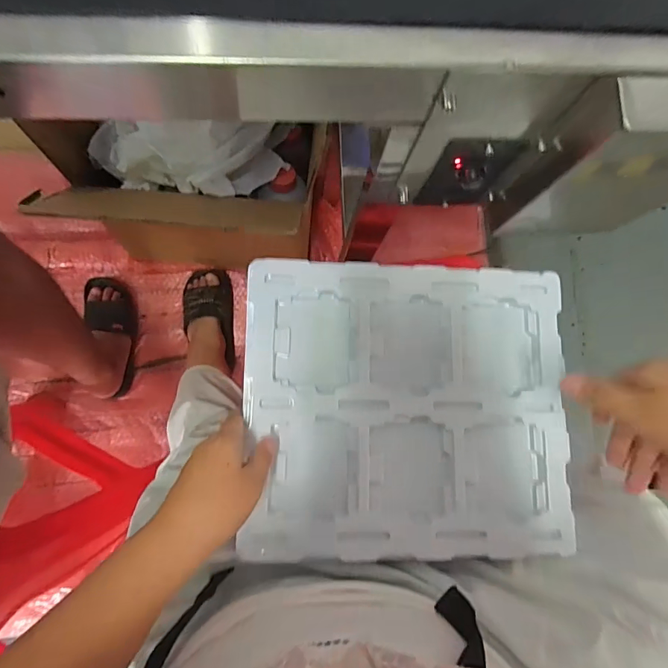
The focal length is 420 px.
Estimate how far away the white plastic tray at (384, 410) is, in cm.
40.4
